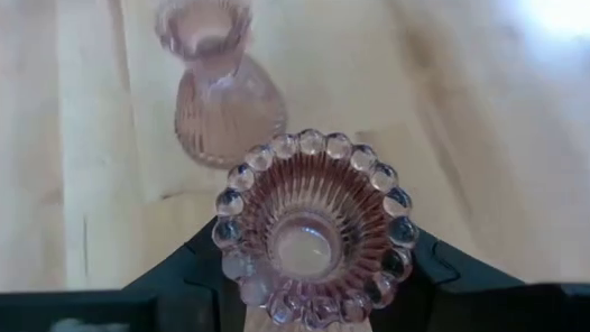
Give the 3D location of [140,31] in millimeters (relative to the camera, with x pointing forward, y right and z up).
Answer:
(244, -107, 93)

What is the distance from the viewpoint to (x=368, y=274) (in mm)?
74

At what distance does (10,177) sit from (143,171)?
3.16 inches

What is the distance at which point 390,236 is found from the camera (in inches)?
2.92

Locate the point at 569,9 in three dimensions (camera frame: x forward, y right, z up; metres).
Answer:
(0.258, 0.189, 0.108)

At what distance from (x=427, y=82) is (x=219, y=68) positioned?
14.2 cm

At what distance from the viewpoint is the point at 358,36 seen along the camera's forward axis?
24.6cm

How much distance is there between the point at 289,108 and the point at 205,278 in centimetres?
17.5

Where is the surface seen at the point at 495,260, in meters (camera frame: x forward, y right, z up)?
(0.199, 0.105, -0.050)

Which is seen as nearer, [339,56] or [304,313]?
[304,313]

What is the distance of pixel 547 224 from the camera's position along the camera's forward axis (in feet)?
0.678

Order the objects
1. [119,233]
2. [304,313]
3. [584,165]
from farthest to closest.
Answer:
[584,165] → [119,233] → [304,313]

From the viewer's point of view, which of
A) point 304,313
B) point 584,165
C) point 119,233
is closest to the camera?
point 304,313

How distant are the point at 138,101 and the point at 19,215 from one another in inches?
3.72

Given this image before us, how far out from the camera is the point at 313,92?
23.1cm

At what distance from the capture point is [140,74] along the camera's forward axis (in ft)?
0.762

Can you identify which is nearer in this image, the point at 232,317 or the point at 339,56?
the point at 232,317

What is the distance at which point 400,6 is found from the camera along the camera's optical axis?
25.6 cm

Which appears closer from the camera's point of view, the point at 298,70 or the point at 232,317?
the point at 232,317

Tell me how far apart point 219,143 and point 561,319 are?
0.186 m

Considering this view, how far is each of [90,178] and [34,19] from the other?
0.448ft

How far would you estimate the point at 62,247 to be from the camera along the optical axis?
0.635 feet

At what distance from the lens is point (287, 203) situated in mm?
81
